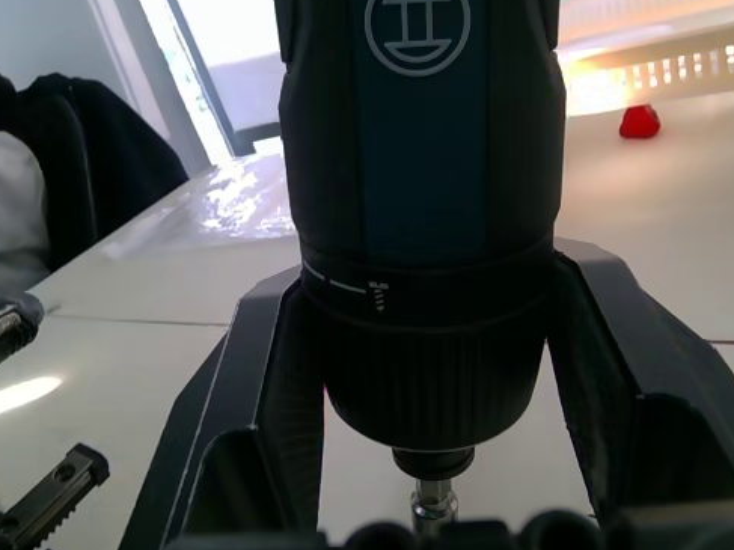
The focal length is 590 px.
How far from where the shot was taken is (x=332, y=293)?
0.260ft

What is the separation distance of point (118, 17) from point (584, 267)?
117.1 centimetres

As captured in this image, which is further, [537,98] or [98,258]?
[98,258]

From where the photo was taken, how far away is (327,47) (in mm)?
67

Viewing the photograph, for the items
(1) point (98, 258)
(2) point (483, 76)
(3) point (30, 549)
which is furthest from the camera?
(1) point (98, 258)

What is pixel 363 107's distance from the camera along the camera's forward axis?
0.07 metres

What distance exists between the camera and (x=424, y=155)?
68mm

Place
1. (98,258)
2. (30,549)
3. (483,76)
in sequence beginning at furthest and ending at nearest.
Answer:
(98,258), (30,549), (483,76)

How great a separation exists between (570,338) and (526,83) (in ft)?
0.12

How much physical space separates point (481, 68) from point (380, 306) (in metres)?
0.03

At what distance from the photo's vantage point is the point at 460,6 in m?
0.06

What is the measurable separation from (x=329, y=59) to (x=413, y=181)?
17 mm

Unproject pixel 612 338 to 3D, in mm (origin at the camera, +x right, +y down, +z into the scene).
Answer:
(28, 7, 67)

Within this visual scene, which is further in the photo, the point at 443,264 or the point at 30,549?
the point at 30,549

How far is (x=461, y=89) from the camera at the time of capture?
6.6 centimetres

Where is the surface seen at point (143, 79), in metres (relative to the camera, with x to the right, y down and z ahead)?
(-0.431, -0.378, 1.113)

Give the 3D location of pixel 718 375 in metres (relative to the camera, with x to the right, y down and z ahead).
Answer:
(0.039, 0.011, 0.063)

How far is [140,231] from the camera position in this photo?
73.8cm

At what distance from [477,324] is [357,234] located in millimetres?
20

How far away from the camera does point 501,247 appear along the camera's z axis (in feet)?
0.24

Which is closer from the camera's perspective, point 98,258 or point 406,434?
point 406,434

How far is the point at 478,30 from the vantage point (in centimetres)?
6.4

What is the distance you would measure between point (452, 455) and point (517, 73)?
2.28 inches
